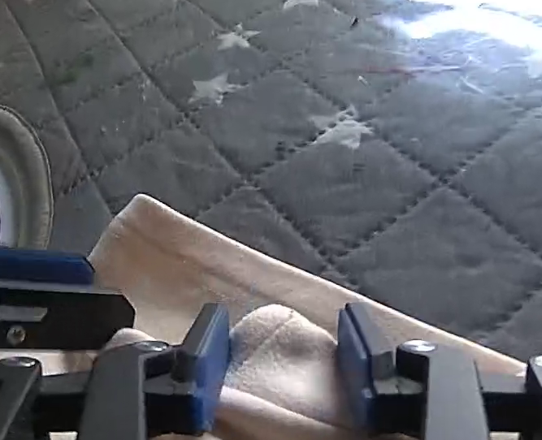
From where the picture was taken, point x=370, y=265 is about 186 mm away.
The range from the camera to point x=363, y=196 is 206 mm.
Relative to the camera, point x=505, y=398 sits at a depth of 84 mm.
The estimated distance from point x=288, y=303 to point x=273, y=351 is 16 mm.
